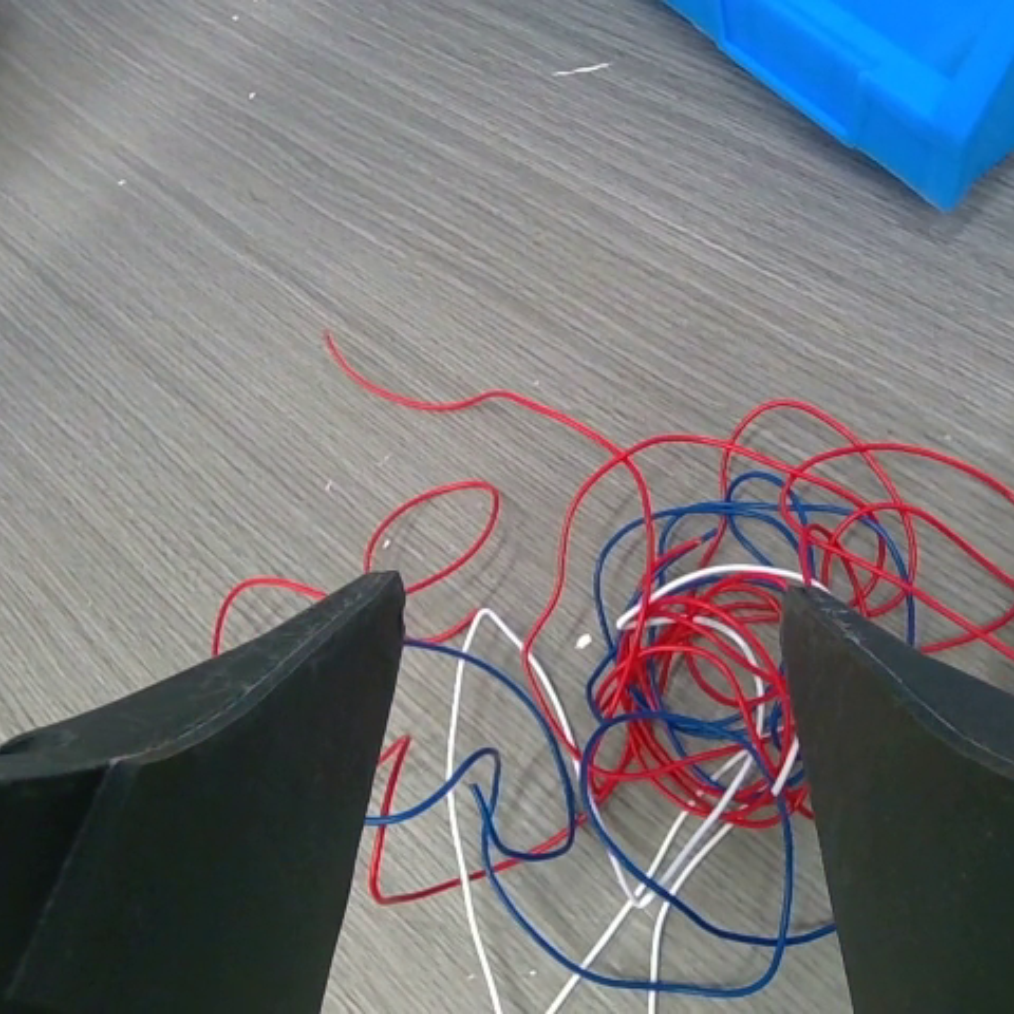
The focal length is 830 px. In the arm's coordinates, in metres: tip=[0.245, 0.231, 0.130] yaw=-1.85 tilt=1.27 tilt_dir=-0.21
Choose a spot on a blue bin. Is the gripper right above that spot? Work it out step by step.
Blue bin: at (934, 85)
Going straight down, the gripper lands at: (672, 703)
Error right in the image ≈ 0.089 m
Error up in the image ≈ 0.164 m
Image right, in the arm's axes = (cos(yaw), sin(yaw)) = (cos(-1.85), sin(-1.85)) = (-0.276, -0.961)
Image up, in the arm's axes = (-sin(yaw), cos(yaw)) = (0.961, -0.276)
Move = error right × image right + error up × image up = 0.089 × (-0.276, -0.961) + 0.164 × (0.961, -0.276) = (0.133, -0.131) m
Target = tip + move = (0.245, 0.231) + (0.133, -0.131) = (0.378, 0.100) m
Distance to move = √(0.133² + (-0.131)²) = 0.187 m
Lined up (within 0.02 m)? 0.187 ≥ 0.02, so no
